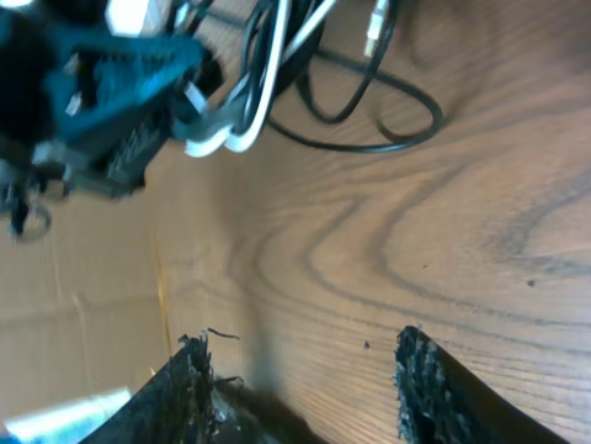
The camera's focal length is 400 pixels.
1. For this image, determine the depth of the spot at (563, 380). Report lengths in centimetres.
17.0
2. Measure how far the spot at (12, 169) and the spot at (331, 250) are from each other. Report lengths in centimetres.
21.3
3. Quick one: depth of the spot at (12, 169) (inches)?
7.0
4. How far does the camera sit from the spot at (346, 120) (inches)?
11.1
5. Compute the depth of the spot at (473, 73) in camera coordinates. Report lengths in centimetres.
19.2
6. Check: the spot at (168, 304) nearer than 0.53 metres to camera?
no
